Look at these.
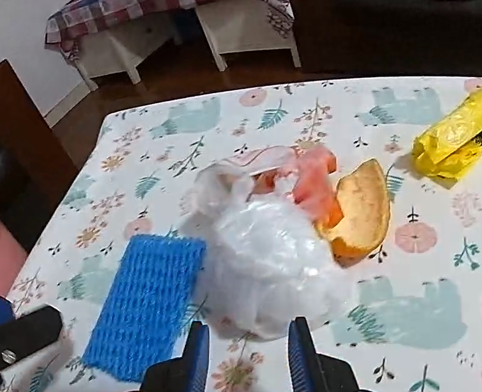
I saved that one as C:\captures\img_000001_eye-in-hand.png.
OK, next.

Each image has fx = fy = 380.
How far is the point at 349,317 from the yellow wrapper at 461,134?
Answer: 132 millimetres
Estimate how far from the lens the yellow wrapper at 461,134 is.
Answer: 201 millimetres
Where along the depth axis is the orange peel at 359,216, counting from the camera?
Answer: 187 millimetres
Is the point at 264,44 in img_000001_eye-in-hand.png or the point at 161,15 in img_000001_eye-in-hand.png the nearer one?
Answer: The point at 264,44 in img_000001_eye-in-hand.png
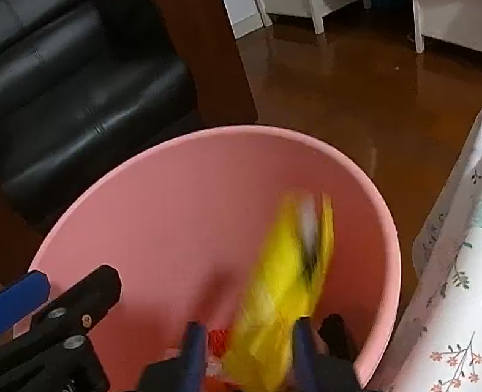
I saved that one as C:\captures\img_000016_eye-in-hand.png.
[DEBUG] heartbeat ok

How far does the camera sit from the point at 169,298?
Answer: 330 millimetres
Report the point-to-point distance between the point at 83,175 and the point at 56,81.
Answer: 479 millimetres
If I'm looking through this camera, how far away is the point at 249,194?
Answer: 290 millimetres
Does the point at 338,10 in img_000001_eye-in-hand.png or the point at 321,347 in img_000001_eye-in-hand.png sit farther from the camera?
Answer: The point at 338,10 in img_000001_eye-in-hand.png
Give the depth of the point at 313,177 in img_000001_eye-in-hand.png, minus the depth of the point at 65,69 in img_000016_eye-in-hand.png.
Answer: -917 millimetres
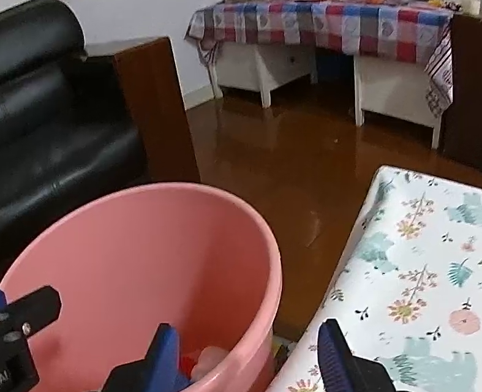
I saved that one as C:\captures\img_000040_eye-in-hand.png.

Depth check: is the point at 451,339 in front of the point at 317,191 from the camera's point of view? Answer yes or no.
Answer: Yes
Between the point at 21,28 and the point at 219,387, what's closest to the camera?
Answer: The point at 219,387
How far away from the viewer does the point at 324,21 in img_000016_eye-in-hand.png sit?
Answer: 1763 millimetres
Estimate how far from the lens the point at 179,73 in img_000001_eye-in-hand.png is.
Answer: 1745 millimetres
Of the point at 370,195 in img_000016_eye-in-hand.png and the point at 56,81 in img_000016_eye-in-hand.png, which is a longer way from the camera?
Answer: The point at 56,81 in img_000016_eye-in-hand.png
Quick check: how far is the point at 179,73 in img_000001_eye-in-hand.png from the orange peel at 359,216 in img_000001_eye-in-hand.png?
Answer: 1710 millimetres
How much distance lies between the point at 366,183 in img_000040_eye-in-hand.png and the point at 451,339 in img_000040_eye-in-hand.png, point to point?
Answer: 1072 millimetres
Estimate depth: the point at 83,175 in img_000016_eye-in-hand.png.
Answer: 858 millimetres
